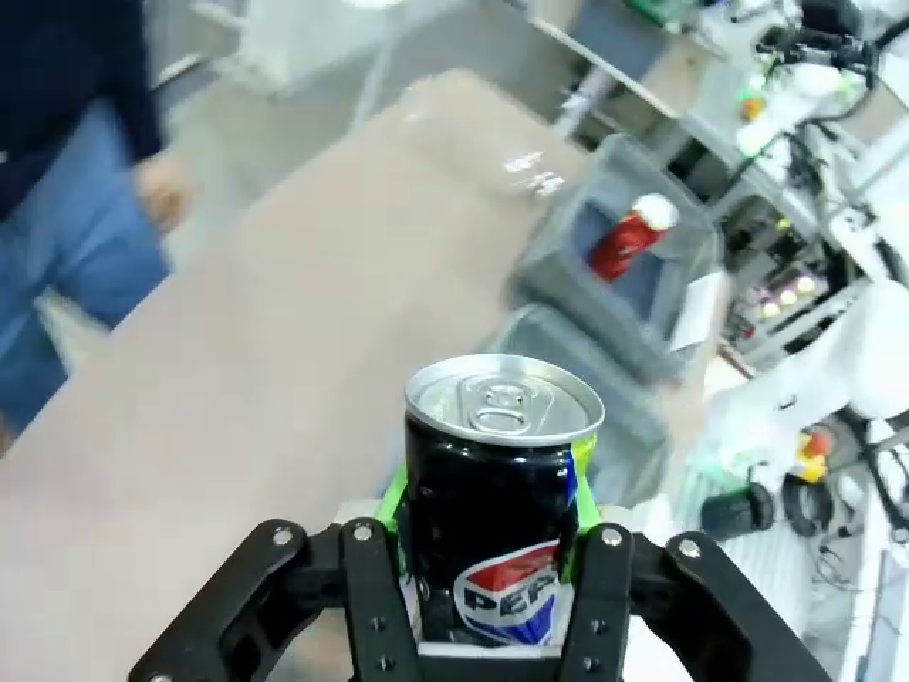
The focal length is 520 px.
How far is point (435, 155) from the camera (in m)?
0.667
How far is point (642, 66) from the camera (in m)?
1.344
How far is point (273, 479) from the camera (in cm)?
42.8
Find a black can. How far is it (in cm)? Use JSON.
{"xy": [493, 422], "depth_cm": 13.2}
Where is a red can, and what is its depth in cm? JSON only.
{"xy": [642, 228], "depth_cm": 57.5}
